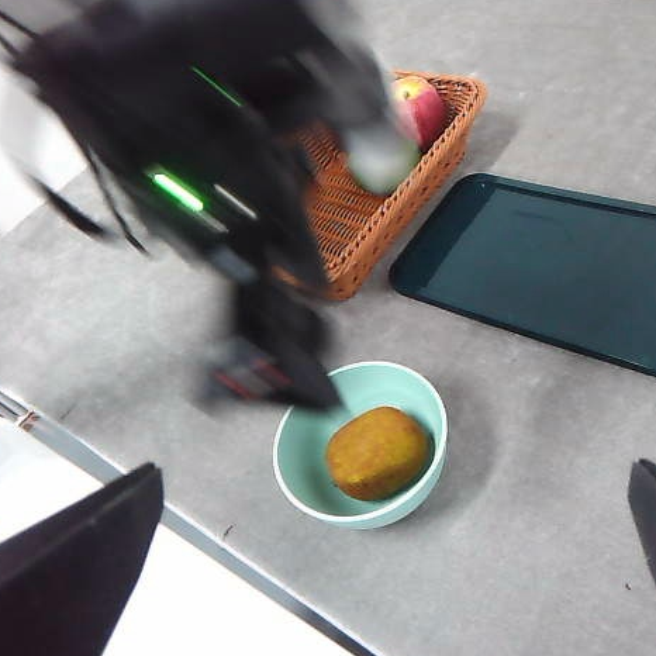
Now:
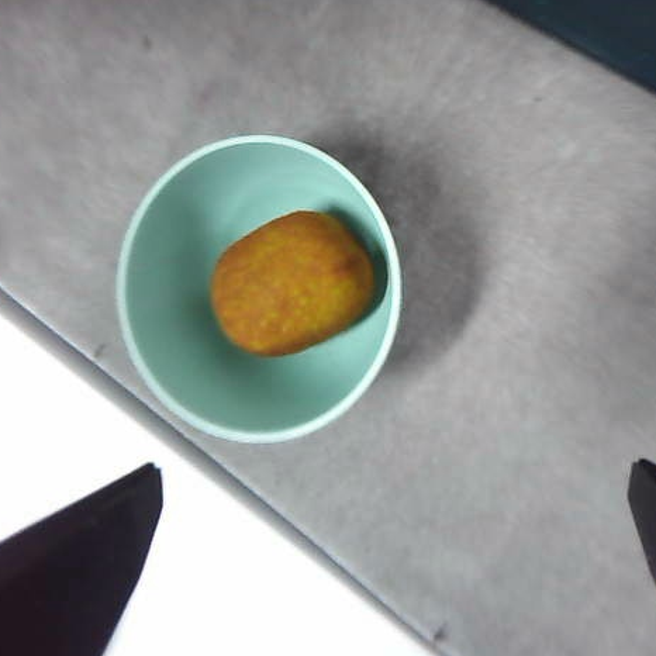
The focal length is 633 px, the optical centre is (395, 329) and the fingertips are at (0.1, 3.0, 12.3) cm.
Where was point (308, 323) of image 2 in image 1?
[389, 460]
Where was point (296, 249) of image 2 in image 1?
[383, 419]
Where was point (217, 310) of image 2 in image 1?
[329, 461]
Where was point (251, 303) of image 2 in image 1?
[354, 449]
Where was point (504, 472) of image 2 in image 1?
[526, 574]
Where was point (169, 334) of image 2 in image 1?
[295, 478]
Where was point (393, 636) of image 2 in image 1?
out of view
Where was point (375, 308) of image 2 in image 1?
[428, 468]
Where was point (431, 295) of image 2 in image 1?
[462, 465]
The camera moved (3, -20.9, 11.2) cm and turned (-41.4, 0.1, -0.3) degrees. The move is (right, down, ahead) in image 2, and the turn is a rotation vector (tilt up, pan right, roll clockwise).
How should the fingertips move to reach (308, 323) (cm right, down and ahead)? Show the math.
Same point in image 1: (389, 460)
Lens distortion: small
Corrected for the turn = (389, 460) rotated by (41.4, -0.1, 0.3) degrees = (388, -32)
Shift in y = -32 - 323 = -355 px
Pixels from centre = -32 - 329 = -361 px
Depth = (focal length × move down - pixels from centre × move ahead) / shift = (633 × (-20.9) - (-361) × 11.2) / (-355) = (-13229.7 - (-4043.2)) / (-355) = -9186.5 / (-355) = 25.9 cm
Right of the camera = (x - centre x) × depth / focal length = (308 - 395) × 25.9 / 633 = -3.6 cm
Down from the camera = (y - centre y) × depth / focal length = (323 - 329) × 25.9 / 633 = -0.2 cm
From the fingertips = (right, down, depth) - fingertips = (-3.6, -0.2, 25.9) - (0.1, 3.0, 12.3) = (-3.7, -3.2, 13.6) cm
Between the fingers? no
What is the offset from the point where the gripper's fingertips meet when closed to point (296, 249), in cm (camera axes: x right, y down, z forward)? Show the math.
Same point in image 1: (383, 419)
Lens distortion: small
Corrected for the turn = (383, 419) rotated by (41.4, -0.1, 0.3) degrees = (380, -87)
Shift in y = -87 - 249 = -336 px
Pixels from centre = -87 - 329 = -416 px
Depth = (focal length × move down - pixels from centre × move ahead) / shift = (633 × (-20.9) - (-416) × 11.2) / (-336) = (-13229.7 - (-4659.2)) / (-336) = -8570.5 / (-336) = 25.5 cm
Right of the camera = (x - centre x) × depth / focal length = (296 - 395) × 25.5 / 633 = -4.0 cm
Down from the camera = (y - centre y) × depth / focal length = (249 - 329) × 25.5 / 633 = -3.2 cm
From the fingertips = (right, down, depth) - fingertips = (-4.0, -3.2, 25.5) - (0.1, 3.0, 12.3) = (-4.1, -6.2, 13.2) cm
Between the fingers? no
